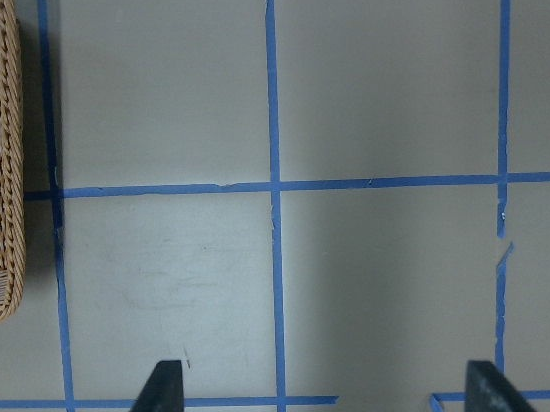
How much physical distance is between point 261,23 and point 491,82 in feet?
0.811

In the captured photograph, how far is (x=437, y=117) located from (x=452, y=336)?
0.238 meters

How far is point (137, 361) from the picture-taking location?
0.524 metres

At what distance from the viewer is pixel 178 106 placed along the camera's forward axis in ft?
1.629

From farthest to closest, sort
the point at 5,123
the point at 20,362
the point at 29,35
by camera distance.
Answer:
the point at 20,362, the point at 29,35, the point at 5,123

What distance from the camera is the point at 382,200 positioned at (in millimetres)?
494

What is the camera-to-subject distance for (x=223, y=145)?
498 mm

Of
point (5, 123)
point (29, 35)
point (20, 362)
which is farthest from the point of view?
point (20, 362)

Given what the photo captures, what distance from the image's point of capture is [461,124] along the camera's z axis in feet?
1.584

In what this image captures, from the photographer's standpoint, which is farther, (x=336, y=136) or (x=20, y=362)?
(x=20, y=362)

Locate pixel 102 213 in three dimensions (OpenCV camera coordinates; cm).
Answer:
(-18.8, 0.8, 51.1)

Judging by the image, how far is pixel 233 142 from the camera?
0.497 metres

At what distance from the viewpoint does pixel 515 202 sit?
48.7 centimetres

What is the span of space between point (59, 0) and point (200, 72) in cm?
16.7

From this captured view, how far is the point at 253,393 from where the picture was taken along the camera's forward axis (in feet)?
1.706

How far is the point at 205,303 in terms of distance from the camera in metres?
0.514

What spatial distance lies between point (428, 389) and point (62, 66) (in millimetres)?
530

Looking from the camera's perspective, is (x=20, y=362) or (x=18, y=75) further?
(x=20, y=362)

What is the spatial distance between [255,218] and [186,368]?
0.612ft

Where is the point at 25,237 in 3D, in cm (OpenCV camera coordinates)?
(-27.6, 3.5, 51.9)

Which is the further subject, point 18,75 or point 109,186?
point 109,186

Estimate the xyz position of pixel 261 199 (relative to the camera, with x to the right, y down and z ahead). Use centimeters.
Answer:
(-1.5, -0.7, 50.1)

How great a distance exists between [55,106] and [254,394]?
15.10 inches
